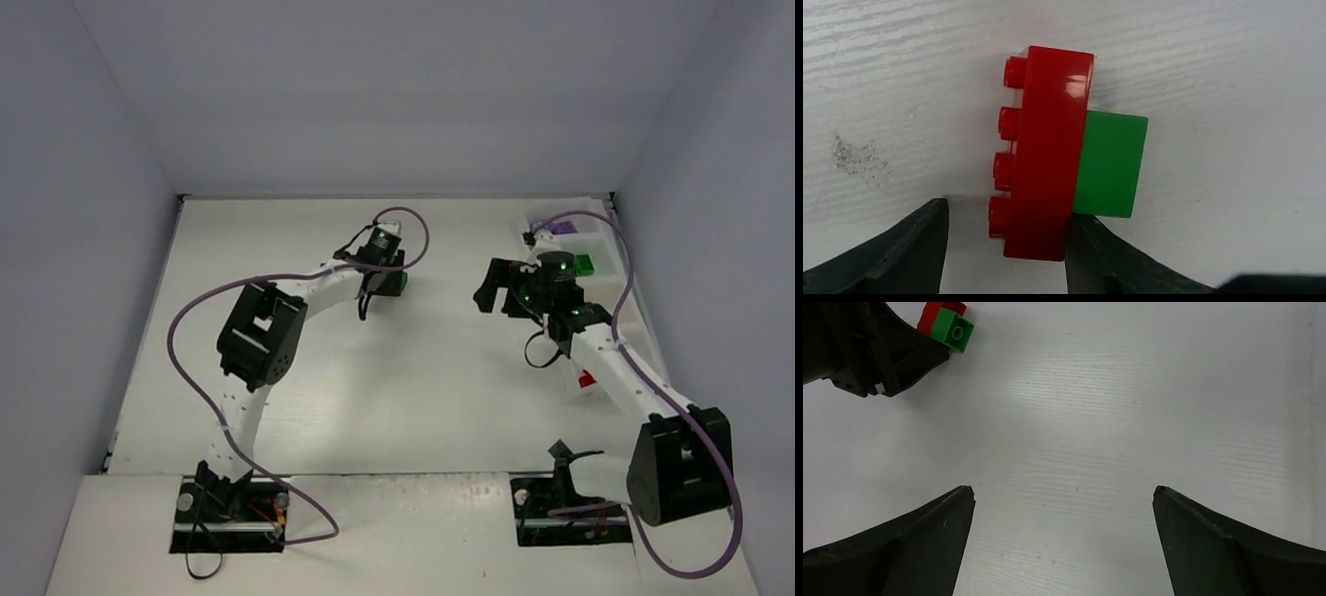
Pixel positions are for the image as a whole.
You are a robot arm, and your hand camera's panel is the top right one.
| the green brick at (1111, 163) actual length | 0.031 metres |
| the green brick at (1111, 163) depth from viewpoint | 0.120 metres |
| width (the green brick at (1111, 163)) | 0.018 metres |
| estimated 3D distance, the green brick at (1111, 163) to the red brick at (1048, 156) | 0.019 metres |
